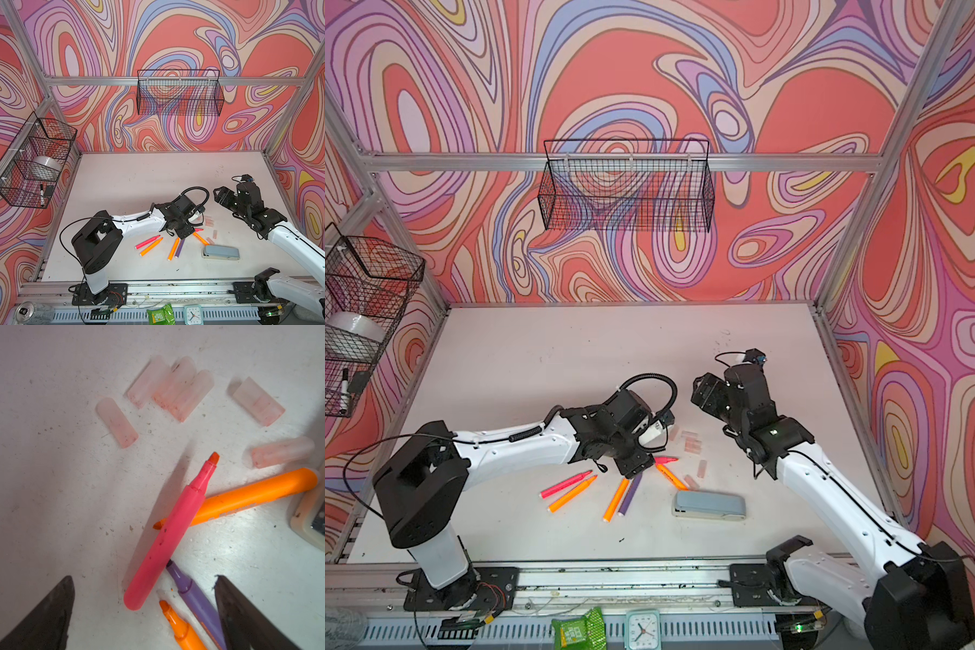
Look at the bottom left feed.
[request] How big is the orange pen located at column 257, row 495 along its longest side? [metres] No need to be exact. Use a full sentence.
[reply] The real-world length of the orange pen located at column 257, row 495 comes to approximately 0.09 m.
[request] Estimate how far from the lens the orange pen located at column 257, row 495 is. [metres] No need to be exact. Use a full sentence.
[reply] The camera is separated from the orange pen located at column 257, row 495 by 0.13 m.
